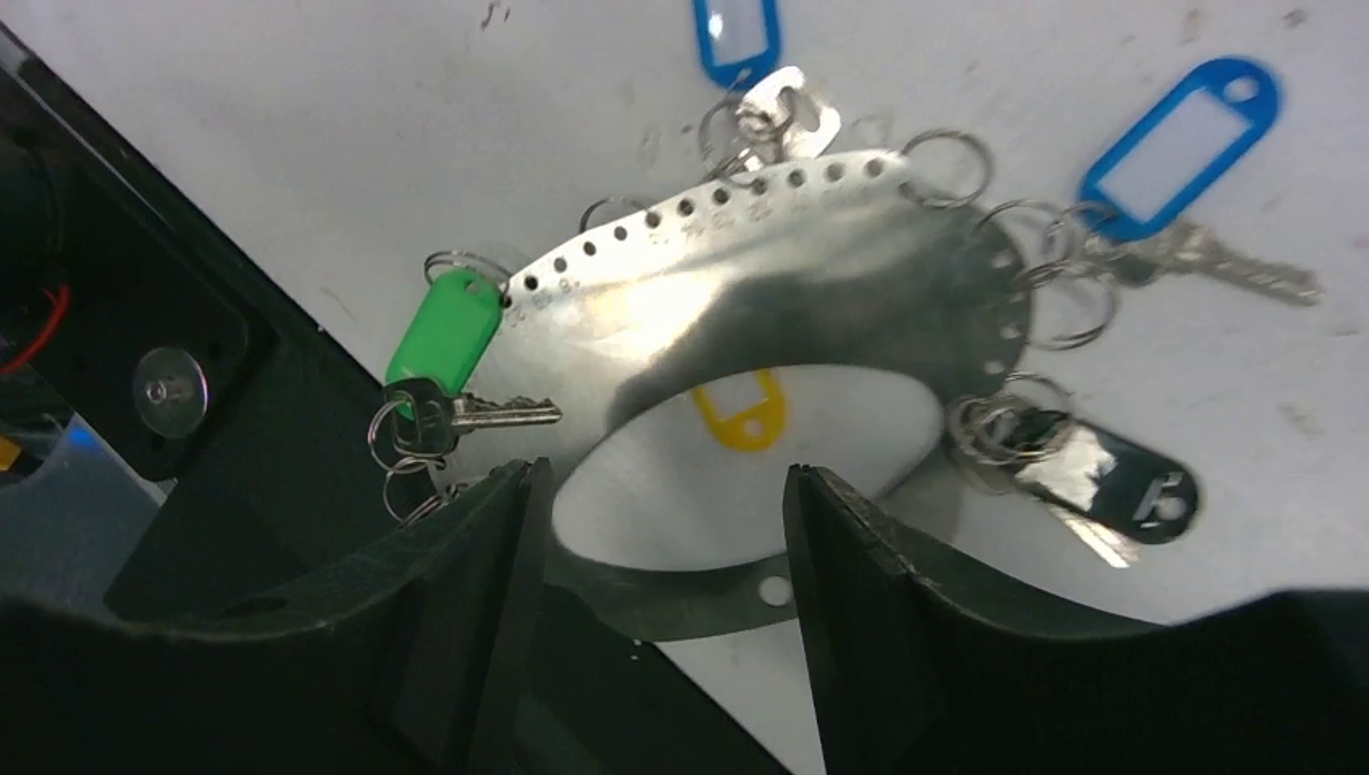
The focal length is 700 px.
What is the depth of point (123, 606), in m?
0.247
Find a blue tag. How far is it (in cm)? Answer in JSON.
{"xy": [1209, 120], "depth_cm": 16.2}
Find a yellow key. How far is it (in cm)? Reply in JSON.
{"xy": [748, 431], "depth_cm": 19.3}
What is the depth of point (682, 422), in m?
0.197
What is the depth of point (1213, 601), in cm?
17.1
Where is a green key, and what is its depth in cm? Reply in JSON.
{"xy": [459, 315], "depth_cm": 19.8}
